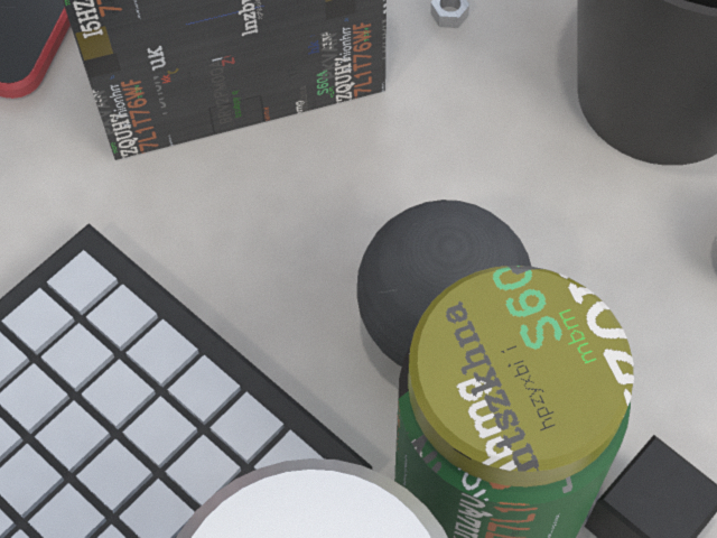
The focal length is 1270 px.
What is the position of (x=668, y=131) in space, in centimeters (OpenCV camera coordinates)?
(10.7, -4.7, 43.4)

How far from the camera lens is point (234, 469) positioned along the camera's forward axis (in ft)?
1.27

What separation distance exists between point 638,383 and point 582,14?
125mm

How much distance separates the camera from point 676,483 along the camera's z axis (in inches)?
14.66

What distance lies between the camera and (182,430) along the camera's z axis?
1.293ft

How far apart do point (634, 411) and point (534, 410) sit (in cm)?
12.1

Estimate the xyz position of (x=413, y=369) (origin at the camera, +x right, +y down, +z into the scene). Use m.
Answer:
(0.014, 0.024, 0.310)

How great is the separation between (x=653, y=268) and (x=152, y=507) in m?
0.19

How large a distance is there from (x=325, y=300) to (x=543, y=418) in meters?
0.14

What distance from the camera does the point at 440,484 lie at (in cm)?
32.1

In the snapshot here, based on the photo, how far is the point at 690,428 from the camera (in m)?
0.41

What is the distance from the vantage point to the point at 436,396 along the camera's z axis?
1.001 feet

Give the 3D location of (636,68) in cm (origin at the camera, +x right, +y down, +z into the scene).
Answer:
(9.0, -6.5, 40.7)

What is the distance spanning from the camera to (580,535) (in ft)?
1.29

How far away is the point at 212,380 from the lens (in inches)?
15.83

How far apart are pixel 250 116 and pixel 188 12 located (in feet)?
0.21

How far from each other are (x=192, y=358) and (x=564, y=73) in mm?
180

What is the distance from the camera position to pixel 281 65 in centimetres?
44.2
